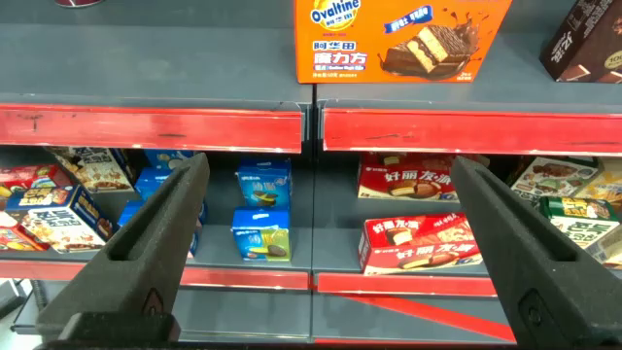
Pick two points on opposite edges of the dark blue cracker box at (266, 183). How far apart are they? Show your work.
Real size ≈ 9.7 cm
Edge pixels: (239, 183), (291, 183)
Apparent size = 291 − 239 = 52 px
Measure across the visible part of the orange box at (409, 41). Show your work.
Real size ≈ 17.2 cm
Edge pixels: (295, 41), (492, 41)
Apparent size = 492 − 295 = 197 px
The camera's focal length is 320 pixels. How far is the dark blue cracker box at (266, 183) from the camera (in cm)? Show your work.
Depth = focal length × real size / apparent size = 320 × 9.7 / 52 = 59.7 cm
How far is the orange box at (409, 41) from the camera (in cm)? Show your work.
Depth = focal length × real size / apparent size = 320 × 17.2 / 197 = 27.9 cm
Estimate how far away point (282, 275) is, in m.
0.604
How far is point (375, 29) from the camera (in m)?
0.271
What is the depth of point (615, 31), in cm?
26.9
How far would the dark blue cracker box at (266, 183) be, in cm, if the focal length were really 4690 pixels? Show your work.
Depth = focal length × real size / apparent size = 4690 × 9.7 / 52 = 874.9 cm
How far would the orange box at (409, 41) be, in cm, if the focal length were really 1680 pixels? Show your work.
Depth = focal length × real size / apparent size = 1680 × 17.2 / 197 = 146.7 cm
